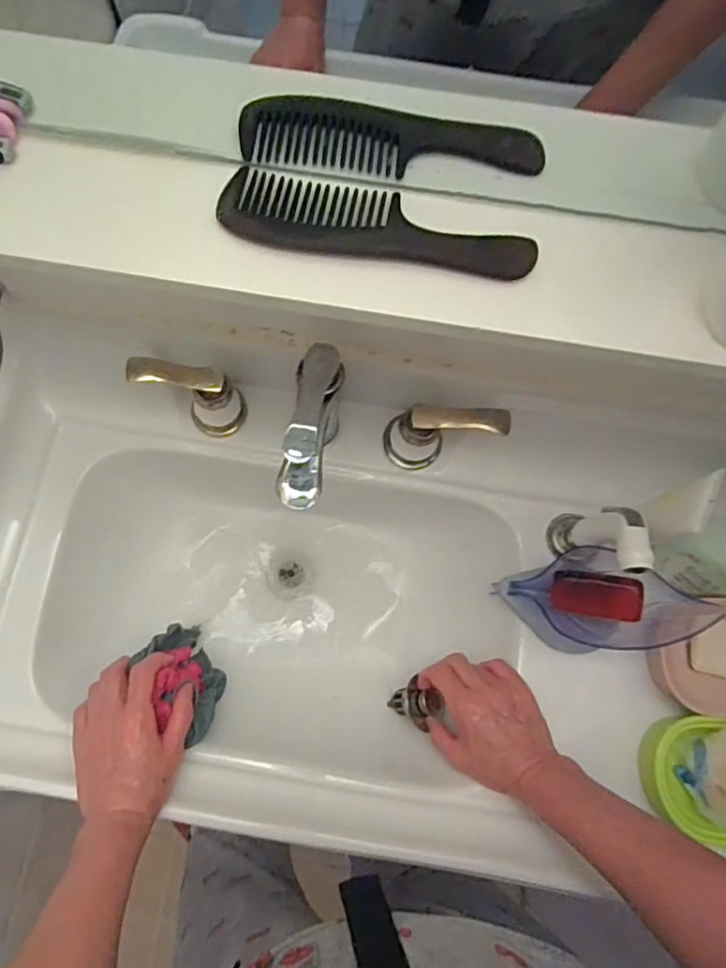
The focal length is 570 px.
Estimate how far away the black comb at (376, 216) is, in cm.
35.5
